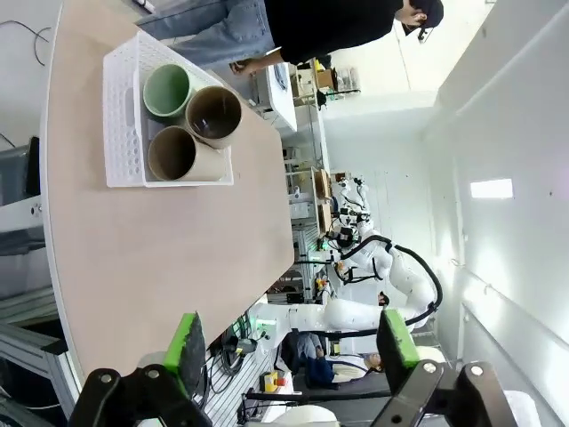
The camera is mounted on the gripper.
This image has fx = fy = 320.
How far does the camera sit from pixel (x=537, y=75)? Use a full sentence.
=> Pixel (x=537, y=75) lies at roughly 1.64 metres from the camera.
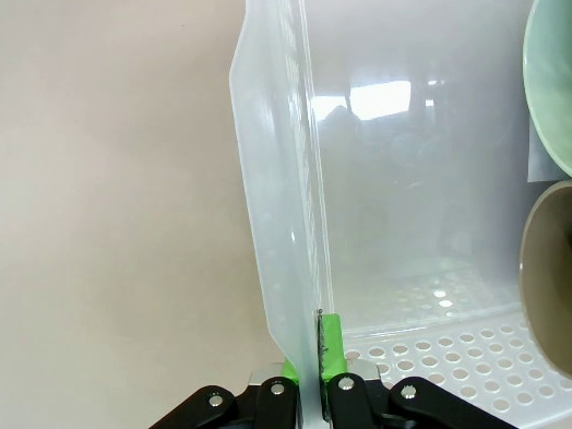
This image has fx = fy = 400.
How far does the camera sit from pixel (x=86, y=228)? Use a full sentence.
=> Pixel (x=86, y=228) lies at roughly 0.22 metres from the camera.
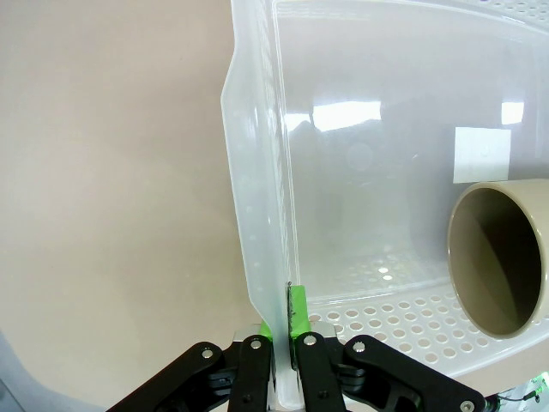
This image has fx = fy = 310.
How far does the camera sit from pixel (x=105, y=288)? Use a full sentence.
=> Pixel (x=105, y=288) lies at roughly 0.24 metres from the camera.
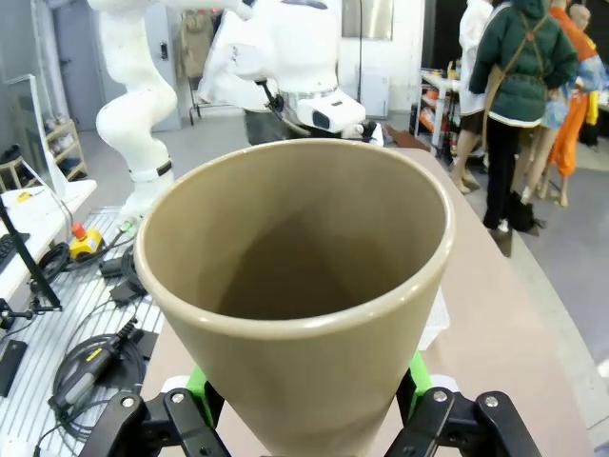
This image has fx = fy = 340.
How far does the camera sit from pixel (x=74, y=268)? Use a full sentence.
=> Pixel (x=74, y=268) lies at roughly 0.74 metres from the camera.
